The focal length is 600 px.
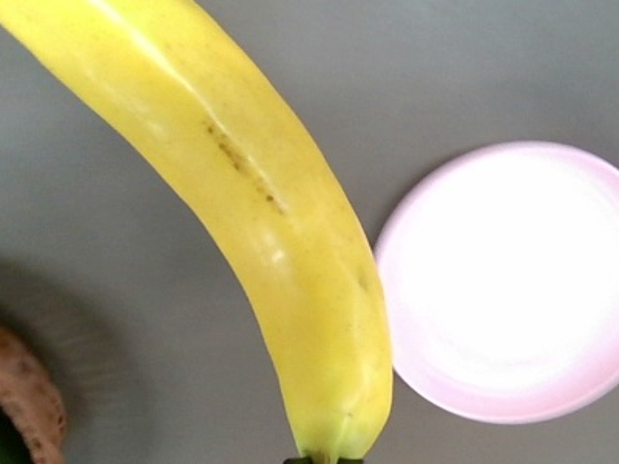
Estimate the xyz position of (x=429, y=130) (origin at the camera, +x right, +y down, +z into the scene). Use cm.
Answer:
(7.8, -6.6, 38.6)

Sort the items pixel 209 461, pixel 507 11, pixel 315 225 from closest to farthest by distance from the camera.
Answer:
pixel 315 225, pixel 507 11, pixel 209 461

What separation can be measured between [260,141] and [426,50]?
27.2cm

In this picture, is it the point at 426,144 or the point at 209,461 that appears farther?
the point at 209,461

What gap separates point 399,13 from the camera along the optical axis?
1.210 ft

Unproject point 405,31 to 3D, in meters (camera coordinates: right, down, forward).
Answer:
(0.059, -0.123, 0.372)

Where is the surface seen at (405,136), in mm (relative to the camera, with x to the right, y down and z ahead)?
(62, -62, 388)

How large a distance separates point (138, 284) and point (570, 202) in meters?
0.301

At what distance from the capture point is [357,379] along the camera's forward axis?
0.492 ft

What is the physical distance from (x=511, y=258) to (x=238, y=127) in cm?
31.3

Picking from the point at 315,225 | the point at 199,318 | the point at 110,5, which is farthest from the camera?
the point at 199,318

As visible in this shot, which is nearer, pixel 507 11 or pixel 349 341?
pixel 349 341

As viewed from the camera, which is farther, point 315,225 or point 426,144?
point 426,144

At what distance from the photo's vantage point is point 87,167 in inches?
16.18

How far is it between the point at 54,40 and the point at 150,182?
0.974ft

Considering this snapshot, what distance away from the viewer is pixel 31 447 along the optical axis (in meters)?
0.391

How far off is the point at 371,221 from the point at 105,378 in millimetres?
233

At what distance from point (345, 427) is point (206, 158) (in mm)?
75

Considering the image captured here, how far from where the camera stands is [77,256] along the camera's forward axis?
0.429 meters

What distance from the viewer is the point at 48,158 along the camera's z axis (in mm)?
411

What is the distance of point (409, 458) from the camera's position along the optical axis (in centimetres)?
45.6

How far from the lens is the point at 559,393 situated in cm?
41.7

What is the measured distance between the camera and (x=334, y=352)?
0.150 metres
